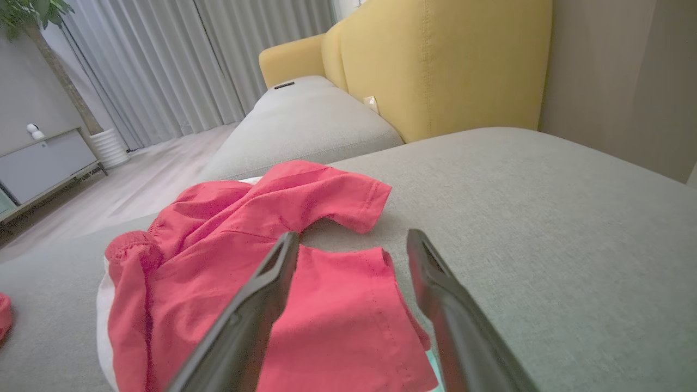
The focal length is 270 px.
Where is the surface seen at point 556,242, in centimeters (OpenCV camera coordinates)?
(16.5, 2.0, 20.9)

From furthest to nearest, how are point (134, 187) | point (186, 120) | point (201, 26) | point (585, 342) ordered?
1. point (186, 120)
2. point (201, 26)
3. point (134, 187)
4. point (585, 342)

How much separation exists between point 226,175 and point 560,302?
0.677m

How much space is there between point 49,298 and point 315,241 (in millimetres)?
312

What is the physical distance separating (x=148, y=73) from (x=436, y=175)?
4.086 m

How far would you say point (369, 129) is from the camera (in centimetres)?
70.6

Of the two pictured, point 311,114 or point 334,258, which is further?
point 311,114

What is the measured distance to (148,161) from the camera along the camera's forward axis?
263.2cm

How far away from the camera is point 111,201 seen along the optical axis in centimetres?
184.5

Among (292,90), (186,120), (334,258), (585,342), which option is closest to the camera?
(585,342)

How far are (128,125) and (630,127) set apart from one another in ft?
14.790

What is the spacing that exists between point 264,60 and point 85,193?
1.975 meters

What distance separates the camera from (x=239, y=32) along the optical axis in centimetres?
308.3

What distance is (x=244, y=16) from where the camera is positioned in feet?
9.893

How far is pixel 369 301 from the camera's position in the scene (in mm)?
147

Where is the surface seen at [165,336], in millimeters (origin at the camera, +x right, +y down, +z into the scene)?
(-124, 80, 179)

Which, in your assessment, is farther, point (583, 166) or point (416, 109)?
point (416, 109)

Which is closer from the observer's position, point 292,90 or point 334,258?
point 334,258

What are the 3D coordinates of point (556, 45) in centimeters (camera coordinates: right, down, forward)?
(44.3, -36.9, 55.2)

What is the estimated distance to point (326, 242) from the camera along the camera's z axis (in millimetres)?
256

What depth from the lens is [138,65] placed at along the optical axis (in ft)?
9.906

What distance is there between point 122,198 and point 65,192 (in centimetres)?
125.6

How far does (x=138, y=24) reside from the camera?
285.8 cm
